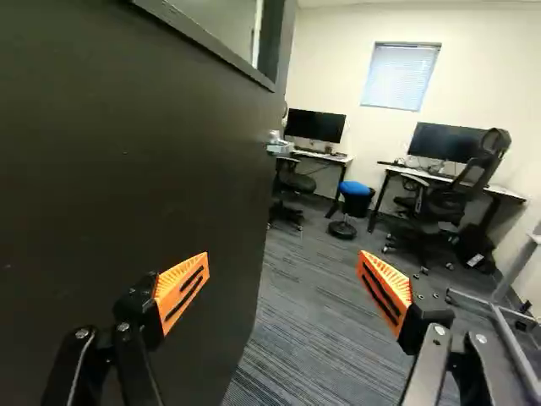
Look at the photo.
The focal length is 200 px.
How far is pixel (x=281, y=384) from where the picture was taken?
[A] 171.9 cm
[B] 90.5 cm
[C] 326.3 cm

[B] 90.5 cm

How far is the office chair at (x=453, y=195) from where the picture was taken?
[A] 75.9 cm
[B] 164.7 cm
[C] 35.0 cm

[B] 164.7 cm

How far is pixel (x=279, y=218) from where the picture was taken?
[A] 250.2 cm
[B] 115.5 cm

[A] 250.2 cm

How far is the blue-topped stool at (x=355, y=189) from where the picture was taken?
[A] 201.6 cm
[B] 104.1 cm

[A] 201.6 cm

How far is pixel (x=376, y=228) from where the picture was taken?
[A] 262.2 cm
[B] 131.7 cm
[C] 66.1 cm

[A] 262.2 cm

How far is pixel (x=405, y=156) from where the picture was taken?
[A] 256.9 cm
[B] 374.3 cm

[A] 256.9 cm

